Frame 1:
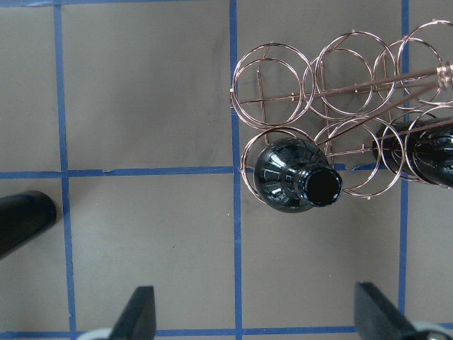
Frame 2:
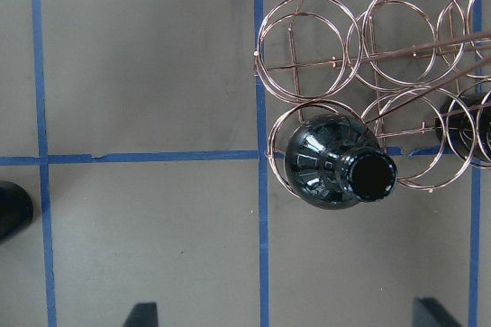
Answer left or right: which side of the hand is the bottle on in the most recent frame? right
